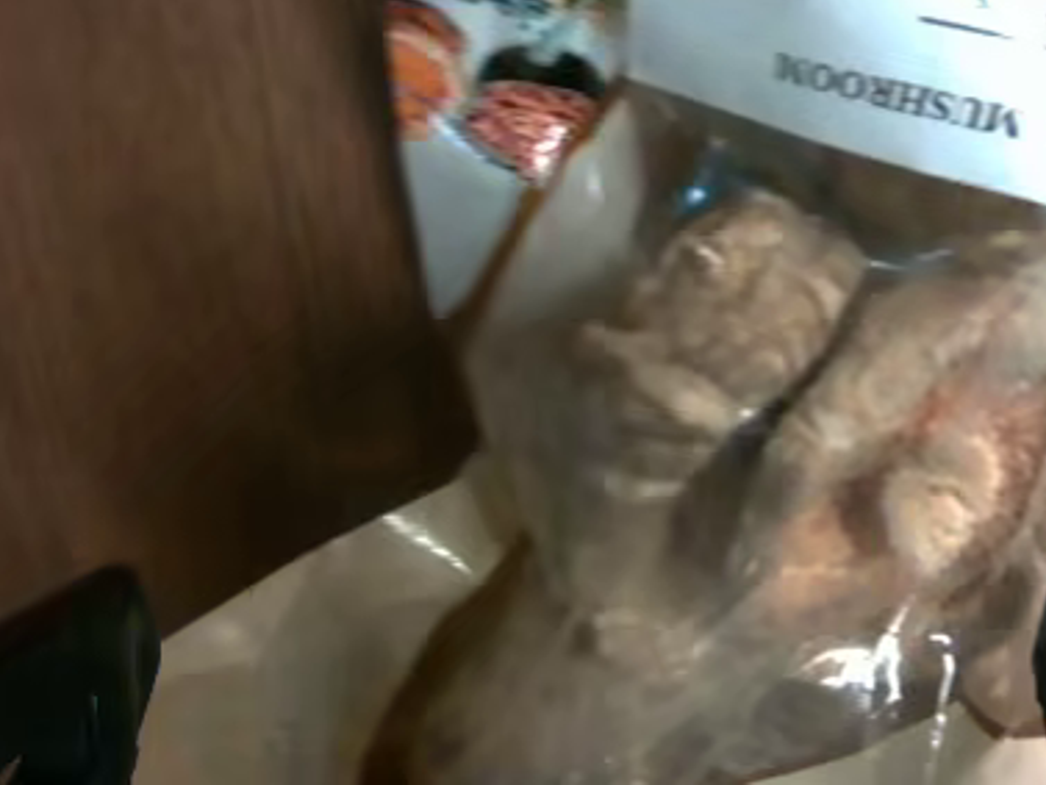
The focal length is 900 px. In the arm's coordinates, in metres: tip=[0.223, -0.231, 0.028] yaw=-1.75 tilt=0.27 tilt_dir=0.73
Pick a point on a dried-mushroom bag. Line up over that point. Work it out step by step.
Dried-mushroom bag: pixel (897, 367)
Where the gripper would land: (594, 612)
Error right in the picture ~ 0.027 m
Error up in the picture ~ 0.029 m
Picture right, in the arm's axes = (cos(yaw), sin(yaw)) = (cos(-1.75), sin(-1.75)) = (-0.178, -0.984)
Picture up, in the arm's axes = (-sin(yaw), cos(yaw)) = (0.984, -0.178)
Move = error right * picture right + error up * picture up = 0.027 * (-0.178, -0.984) + 0.029 * (0.984, -0.178) = (0.024, -0.032) m
Target = tip + move = (0.223, -0.231) + (0.024, -0.032) = (0.247, -0.263) m
Length of the move = sqrt(0.024**2 + (-0.032)**2) = 0.040 m
Lined up already (within 0.02 m)? 0.040 >= 0.02, so no
